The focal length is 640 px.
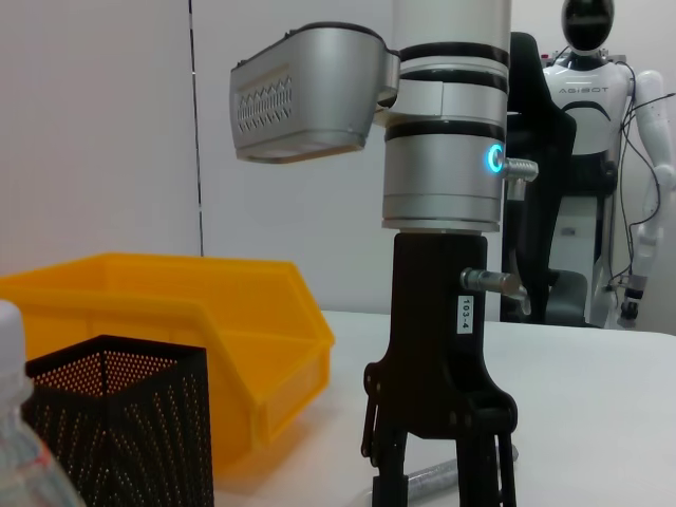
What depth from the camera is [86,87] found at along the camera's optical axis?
25.81 inches

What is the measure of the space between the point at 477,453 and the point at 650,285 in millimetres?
2486

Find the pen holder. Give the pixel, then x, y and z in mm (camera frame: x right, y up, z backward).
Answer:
[117,424], at (-89, -71, -272)

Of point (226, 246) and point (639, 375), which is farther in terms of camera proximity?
point (226, 246)

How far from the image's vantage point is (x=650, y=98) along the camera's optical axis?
2076mm

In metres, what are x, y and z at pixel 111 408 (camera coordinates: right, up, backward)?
(-0.091, -0.063, -0.268)

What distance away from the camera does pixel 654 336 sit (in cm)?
71.0

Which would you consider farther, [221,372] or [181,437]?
[221,372]

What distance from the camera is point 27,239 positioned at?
1.940ft

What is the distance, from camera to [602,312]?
2.429m

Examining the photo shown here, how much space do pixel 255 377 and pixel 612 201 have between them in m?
2.133

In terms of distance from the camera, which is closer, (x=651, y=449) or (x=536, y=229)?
(x=651, y=449)

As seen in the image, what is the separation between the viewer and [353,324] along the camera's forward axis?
0.771 m

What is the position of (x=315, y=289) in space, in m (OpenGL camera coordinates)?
(-0.021, -0.045, -0.852)

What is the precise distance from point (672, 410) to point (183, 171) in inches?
23.90

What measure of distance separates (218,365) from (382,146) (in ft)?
1.569

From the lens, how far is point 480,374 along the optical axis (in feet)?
0.857

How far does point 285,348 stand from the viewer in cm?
50.6
